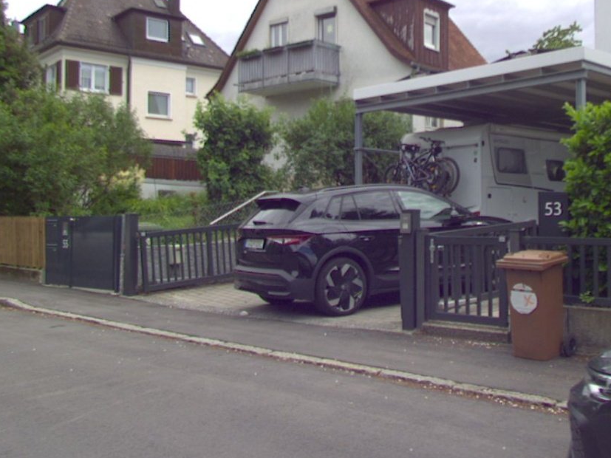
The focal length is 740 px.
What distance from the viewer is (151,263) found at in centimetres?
1191

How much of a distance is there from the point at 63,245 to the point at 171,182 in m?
14.7

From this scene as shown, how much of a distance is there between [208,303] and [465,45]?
1925 cm

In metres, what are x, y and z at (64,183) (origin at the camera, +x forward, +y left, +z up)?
(14.56, 4.67, 0.86)

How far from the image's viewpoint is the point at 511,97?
547 inches

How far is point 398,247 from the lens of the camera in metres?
8.03

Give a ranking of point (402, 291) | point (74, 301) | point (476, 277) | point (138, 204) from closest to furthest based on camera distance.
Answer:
point (476, 277) < point (402, 291) < point (74, 301) < point (138, 204)

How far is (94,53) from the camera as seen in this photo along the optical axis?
110 feet

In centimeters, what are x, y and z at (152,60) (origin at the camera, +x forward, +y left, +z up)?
(3515, 727, 780)

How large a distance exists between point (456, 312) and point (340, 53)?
52.0 feet

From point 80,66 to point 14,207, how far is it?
66.5ft

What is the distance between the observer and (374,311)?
379 inches

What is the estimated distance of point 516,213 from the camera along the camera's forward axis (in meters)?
14.0

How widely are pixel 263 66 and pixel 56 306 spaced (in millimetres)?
14421

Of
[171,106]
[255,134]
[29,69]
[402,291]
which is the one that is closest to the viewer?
[402,291]

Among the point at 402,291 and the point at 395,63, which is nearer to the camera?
the point at 402,291

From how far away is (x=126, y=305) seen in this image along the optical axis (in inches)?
428

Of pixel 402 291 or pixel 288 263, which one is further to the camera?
pixel 402 291

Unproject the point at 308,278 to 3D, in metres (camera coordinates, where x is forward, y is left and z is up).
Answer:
(8.89, -0.04, -0.57)

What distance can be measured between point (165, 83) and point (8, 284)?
925 inches

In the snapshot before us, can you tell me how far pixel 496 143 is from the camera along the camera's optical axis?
13759 mm

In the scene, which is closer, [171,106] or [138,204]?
[138,204]

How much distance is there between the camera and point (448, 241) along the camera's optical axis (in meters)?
7.61
